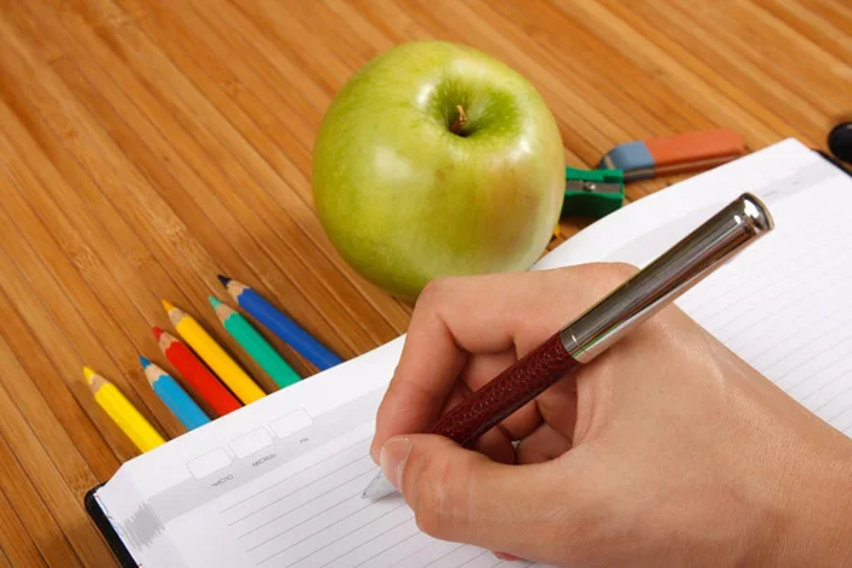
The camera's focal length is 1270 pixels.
Q1. how far away is the dark red pen grip from the camera in this shot
Measure in inches.
A1. 13.6 inches

Q2. Give me the range from the camera to the colored pencil at (280, 324). Measure in inches.
A2. 16.8 inches

Q3. Actual length of the pen, please. Measure in inches.
A3. 4.9 inches

Q4. Width of the colored pencil at (280, 324) please. Measure in inches.
A4. 0.3 inches

Q5. Ranking the green apple and the pen by distance from the camera, which comes out farther?
A5. The green apple

Q6. How wide do my fingers need to spread to hold the yellow colored pencil at (215, 355)? Measure in inches.
A6. 0.3 inches

Q7. What would you say the width of the dark red pen grip is? Measure in inches.
A7. 0.4 inches

Q8. Jaw opening for the pen? Measure in inches.
A8. 0.4 inches

